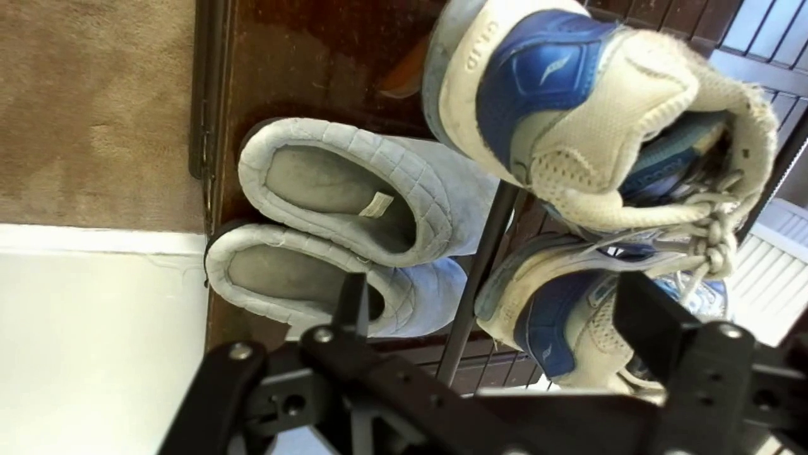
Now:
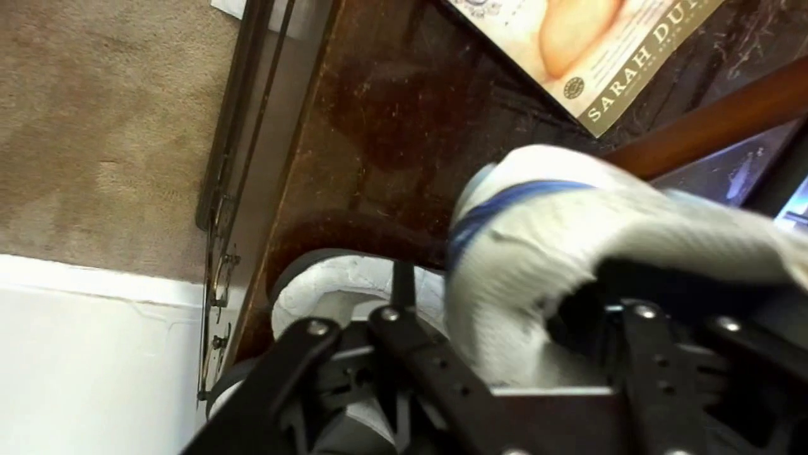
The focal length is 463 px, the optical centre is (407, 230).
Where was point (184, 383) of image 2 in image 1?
[203, 316]
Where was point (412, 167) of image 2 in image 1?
[334, 40]
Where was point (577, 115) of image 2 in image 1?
out of view
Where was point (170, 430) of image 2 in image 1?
[197, 353]
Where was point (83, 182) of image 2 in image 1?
[80, 148]
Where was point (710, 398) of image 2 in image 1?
on the gripper
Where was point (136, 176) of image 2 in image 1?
[127, 136]
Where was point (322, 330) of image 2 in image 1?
on the gripper
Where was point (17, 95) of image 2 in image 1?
[3, 69]
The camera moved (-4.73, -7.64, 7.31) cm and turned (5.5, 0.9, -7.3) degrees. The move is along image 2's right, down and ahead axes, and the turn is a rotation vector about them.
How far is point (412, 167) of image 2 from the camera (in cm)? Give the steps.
Match in image 1: (334, 40)
Lens distortion: small
Corrected for the turn = (334, 40) rotated by (-5.5, -0.9, 7.3) degrees = (350, 82)
Disparity in y = 82 − 167 = -85 px
Pixels from centre = 82 − 230 = -148 px
Depth = (focal length × move down − pixels from centre × move ahead) ÷ disparity = (463 × (-7.64) − (-148) × 7.31) ÷ (-85) = (-3537.32 − (-1081.88)) ÷ (-85) = -2455.44 ÷ (-85) = 28.9 cm
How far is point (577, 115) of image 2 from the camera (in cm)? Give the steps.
Match in image 1: out of view, so can't triangulate
Depth ≈ 28.2 cm
